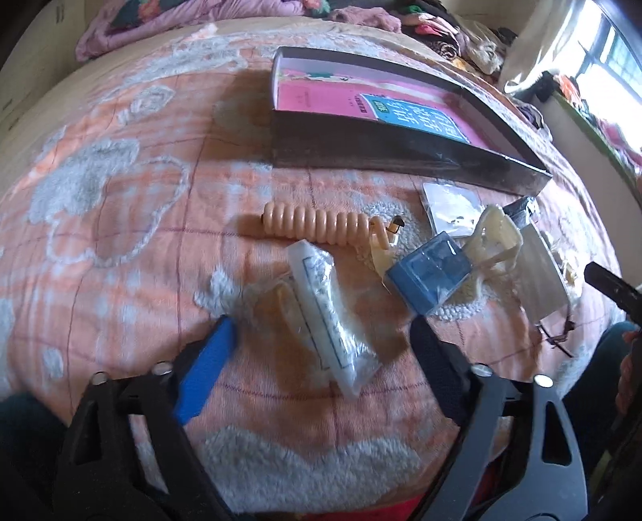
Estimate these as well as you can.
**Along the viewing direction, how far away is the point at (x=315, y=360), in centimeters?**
The distance between the lens and the point at (x=315, y=360) is 10.4 cm.

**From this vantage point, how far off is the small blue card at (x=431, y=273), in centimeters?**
The range from the camera to the small blue card at (x=431, y=273) is 11.3 cm.

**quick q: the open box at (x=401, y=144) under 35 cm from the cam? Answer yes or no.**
yes

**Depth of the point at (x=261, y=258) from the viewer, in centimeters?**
The range from the camera to the point at (x=261, y=258) is 12.3 cm.

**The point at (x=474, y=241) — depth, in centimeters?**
From the viewpoint of this photo, the point at (x=474, y=241) is 11.3 cm away.

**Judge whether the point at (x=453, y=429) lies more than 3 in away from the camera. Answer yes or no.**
yes

